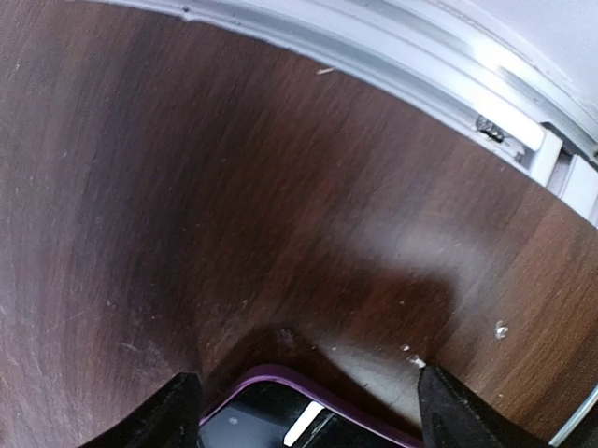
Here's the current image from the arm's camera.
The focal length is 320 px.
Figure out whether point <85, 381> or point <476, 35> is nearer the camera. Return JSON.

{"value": "point <476, 35>"}

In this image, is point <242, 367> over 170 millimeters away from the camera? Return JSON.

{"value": false}

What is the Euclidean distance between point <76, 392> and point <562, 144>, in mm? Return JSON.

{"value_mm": 226}

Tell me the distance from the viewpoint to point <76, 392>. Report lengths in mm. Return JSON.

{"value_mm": 112}

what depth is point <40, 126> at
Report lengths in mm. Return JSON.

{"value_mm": 89}

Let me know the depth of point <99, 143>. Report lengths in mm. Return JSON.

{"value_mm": 88}

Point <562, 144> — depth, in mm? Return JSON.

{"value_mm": 76}

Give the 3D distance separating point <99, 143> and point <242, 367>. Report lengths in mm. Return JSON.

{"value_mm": 89}

